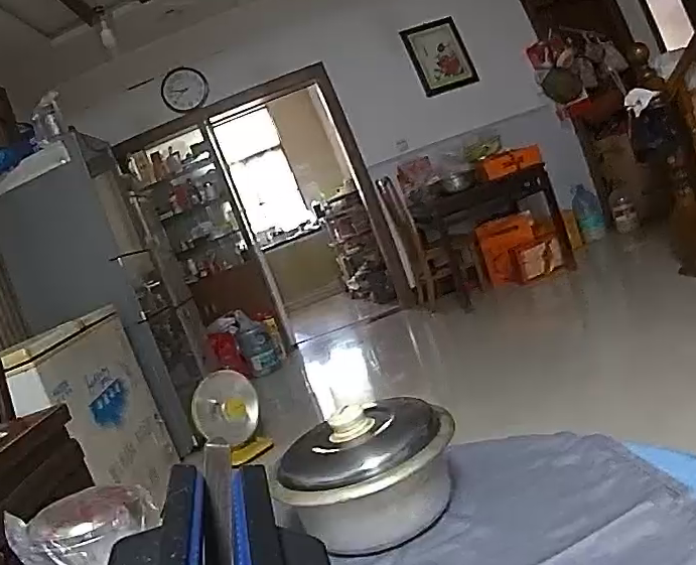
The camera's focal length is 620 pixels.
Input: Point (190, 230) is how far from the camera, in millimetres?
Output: Somewhere near 4830 mm.
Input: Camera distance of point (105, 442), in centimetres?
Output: Roughly 203.4 cm from the viewpoint.
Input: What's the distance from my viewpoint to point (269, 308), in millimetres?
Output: Point (269, 308) sits about 4867 mm away.
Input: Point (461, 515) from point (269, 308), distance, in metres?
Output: Estimated: 4.291 m.
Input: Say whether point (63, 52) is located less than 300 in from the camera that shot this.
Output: yes
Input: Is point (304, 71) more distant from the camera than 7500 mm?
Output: no
